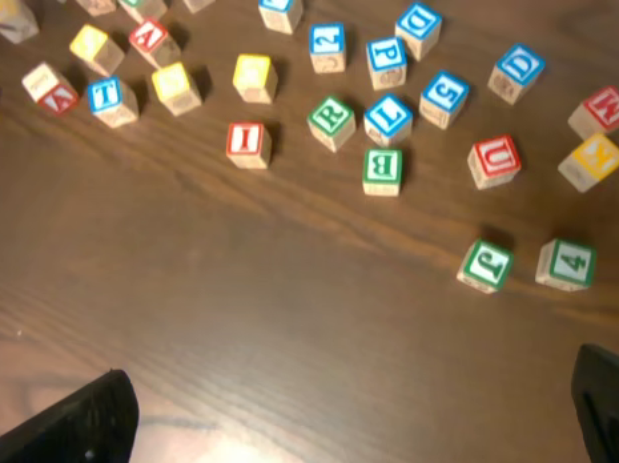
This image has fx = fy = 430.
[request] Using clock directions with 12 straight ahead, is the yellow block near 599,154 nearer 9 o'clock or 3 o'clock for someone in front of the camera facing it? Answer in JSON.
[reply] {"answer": "9 o'clock"}
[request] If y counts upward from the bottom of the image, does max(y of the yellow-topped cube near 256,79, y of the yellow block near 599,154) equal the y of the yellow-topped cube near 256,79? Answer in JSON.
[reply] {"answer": "yes"}
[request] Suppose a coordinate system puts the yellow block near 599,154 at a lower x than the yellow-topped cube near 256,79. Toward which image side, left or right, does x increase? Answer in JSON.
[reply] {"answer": "left"}
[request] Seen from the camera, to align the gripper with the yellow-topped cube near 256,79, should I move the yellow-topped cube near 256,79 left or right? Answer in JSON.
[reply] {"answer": "right"}
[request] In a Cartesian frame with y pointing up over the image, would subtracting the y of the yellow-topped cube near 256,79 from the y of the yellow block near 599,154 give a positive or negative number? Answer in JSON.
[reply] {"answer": "negative"}
